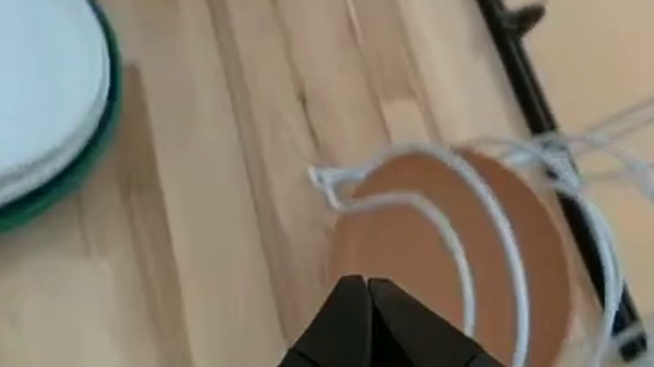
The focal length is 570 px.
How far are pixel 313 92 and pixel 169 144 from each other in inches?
5.92

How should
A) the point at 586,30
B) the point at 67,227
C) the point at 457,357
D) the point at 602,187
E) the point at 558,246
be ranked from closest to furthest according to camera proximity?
the point at 457,357 → the point at 558,246 → the point at 67,227 → the point at 602,187 → the point at 586,30

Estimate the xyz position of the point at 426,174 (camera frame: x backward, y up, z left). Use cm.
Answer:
(-39.2, 0.6, -6.8)

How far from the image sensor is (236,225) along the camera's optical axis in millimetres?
444

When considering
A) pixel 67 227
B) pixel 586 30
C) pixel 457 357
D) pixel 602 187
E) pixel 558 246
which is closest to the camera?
pixel 457 357

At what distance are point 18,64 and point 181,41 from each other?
0.144 m

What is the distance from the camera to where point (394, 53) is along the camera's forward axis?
1.975 ft

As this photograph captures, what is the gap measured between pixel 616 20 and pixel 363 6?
0.436m

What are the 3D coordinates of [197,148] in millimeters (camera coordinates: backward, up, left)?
(-459, 28, 104)

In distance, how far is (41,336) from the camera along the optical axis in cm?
35.5

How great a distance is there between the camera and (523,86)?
653 mm

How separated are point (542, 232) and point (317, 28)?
330 millimetres

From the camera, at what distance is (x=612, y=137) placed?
27.10 inches

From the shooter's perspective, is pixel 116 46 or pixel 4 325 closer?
pixel 4 325

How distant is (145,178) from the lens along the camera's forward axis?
0.430 m

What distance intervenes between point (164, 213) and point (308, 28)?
0.248 meters

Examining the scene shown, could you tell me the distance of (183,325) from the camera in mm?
394

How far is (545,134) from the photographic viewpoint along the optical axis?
62.9cm

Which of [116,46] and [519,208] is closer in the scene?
[519,208]

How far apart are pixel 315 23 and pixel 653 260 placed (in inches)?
17.90

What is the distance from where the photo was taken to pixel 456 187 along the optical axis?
37.1 cm

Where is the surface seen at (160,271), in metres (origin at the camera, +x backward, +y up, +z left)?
(-0.404, -0.063, 0.119)

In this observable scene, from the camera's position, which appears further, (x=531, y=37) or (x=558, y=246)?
(x=531, y=37)
